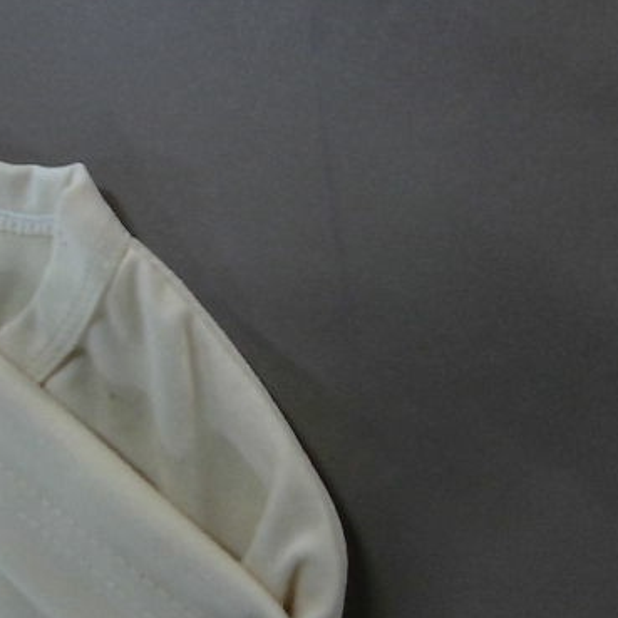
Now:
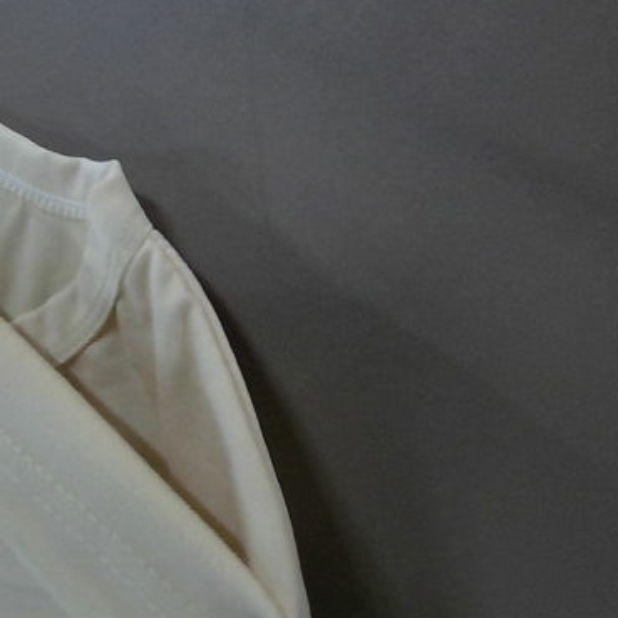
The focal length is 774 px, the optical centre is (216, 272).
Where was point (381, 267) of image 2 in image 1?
[510, 331]
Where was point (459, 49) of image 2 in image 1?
[606, 59]
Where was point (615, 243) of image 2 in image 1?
out of view
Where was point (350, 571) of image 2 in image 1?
out of view
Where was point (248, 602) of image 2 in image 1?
moved
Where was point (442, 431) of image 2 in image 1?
[598, 540]
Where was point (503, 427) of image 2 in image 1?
out of view
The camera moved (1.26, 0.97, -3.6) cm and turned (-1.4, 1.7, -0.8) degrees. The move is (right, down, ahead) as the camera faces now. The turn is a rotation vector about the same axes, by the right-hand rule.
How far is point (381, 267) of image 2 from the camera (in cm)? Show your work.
Match in image 1: (510, 331)
Lens distortion: small
Corrected for the turn = (510, 331) rotated by (1.4, -1.7, 0.8) degrees = (483, 315)
Disparity in x = 483 - 381 = 102 px
Pixels from centre = 483 - 216 = 267 px
Depth = (focal length * move right - pixels from centre * move ahead) / disparity = (774 * 1.26 - 267 * (-3.6)) / 102 = (975.24 - (-961.2)) / 102 = 1936.44 / 102 = 19.0 cm
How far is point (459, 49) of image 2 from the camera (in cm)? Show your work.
Match in image 1: (606, 59)
Lens distortion: small
Corrected for the turn = (606, 59) rotated by (1.4, -1.7, 0.8) degrees = (583, 47)
Disparity in x = 583 - 459 = 124 px
Pixels from centre = 583 - 216 = 367 px
Depth = (focal length * move right - pixels from centre * move ahead) / disparity = (774 * 1.26 - 367 * (-3.6)) / 124 = (975.24 - (-1321.2)) / 124 = 2296.44 / 124 = 18.5 cm
